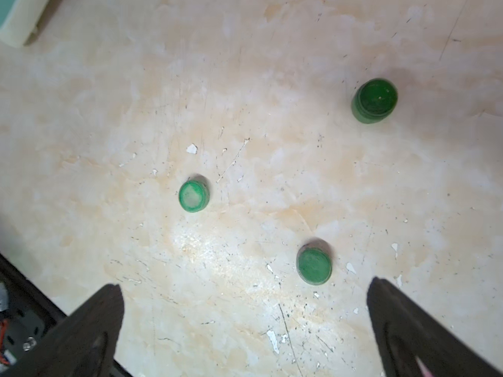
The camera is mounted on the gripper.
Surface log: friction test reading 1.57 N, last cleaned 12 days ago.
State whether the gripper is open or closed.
The gripper is open.
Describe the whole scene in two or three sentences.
Three small, round green objects are spread out on a worn, cream-colored surface with scratches and chips. Two dark gripper fingers reach in from the bottom of the view. Part of a pale object shows in the top left corner, and something black with a few small items by it is at the lower left edge.
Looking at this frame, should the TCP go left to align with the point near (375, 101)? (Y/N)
N
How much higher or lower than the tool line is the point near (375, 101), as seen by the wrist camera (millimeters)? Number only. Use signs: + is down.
-28
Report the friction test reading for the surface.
The friction test reading for the surface is 1.57 N.
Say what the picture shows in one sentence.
The picture shows a few small green cap-like objects on a scuffed, light-colored surface, seen from above a gripper's dark fingers.
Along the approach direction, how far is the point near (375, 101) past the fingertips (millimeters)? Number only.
145
